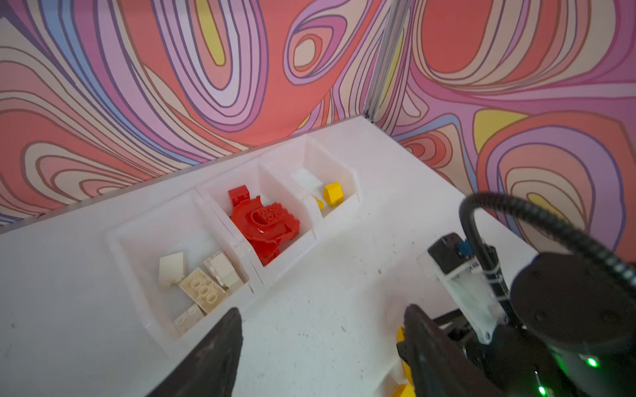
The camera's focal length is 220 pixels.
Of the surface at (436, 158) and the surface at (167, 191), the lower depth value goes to the surface at (167, 191).
